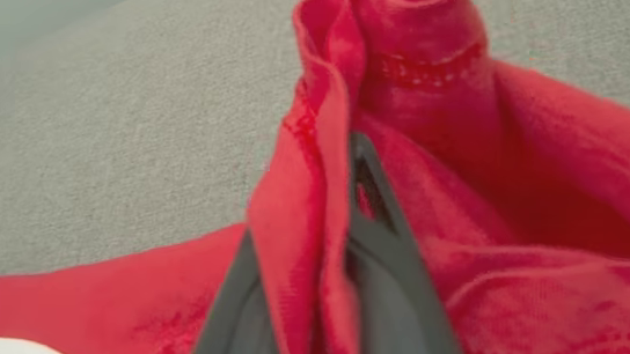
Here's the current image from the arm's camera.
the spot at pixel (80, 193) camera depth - 32.7 cm
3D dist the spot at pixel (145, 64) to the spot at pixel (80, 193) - 10.2 cm
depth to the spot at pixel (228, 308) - 7.4 cm
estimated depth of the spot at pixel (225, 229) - 24.9 cm
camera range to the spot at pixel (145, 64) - 37.9 cm
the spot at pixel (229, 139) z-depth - 29.2 cm
